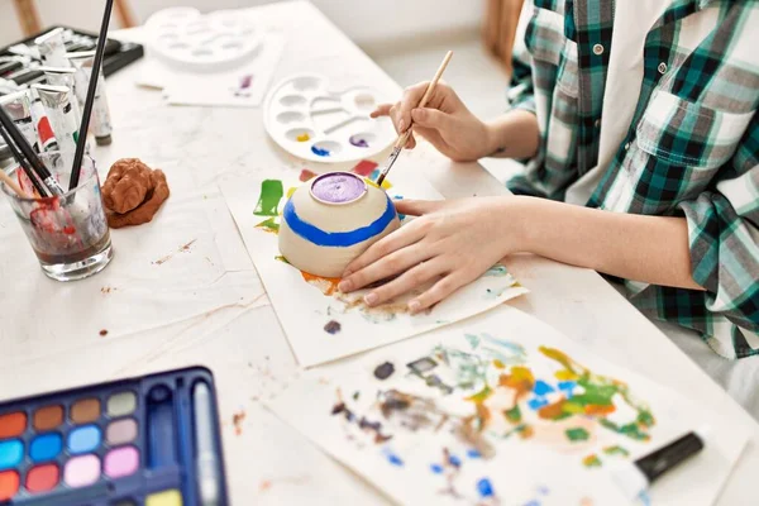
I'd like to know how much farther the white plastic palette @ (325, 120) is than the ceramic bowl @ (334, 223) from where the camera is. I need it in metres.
Approx. 0.262 m.
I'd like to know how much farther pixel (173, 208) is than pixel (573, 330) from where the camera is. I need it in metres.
Approx. 0.155 m.
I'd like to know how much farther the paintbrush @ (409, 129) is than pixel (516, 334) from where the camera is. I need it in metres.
Approx. 0.172 m.
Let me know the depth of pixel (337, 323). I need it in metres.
Approx. 0.929 m.
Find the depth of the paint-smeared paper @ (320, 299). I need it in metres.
Approx. 0.956 m.
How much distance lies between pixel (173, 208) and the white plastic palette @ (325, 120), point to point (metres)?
Approx. 0.233 m.
